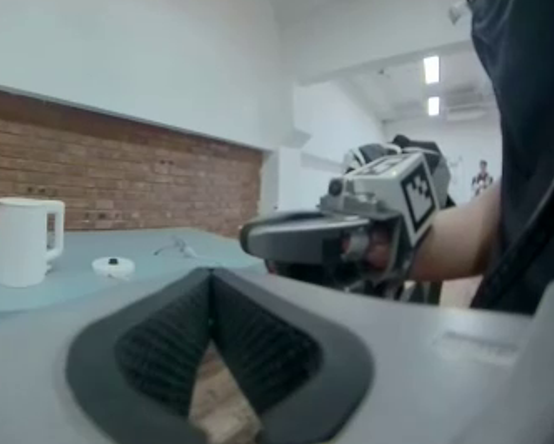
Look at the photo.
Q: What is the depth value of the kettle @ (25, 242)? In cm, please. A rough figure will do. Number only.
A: 44
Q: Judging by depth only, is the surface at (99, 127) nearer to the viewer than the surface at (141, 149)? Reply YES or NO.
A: YES
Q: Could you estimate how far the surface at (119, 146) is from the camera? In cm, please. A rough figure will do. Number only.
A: 118
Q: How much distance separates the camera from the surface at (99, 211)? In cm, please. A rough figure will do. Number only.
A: 116
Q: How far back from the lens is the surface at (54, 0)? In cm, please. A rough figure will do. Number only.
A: 56
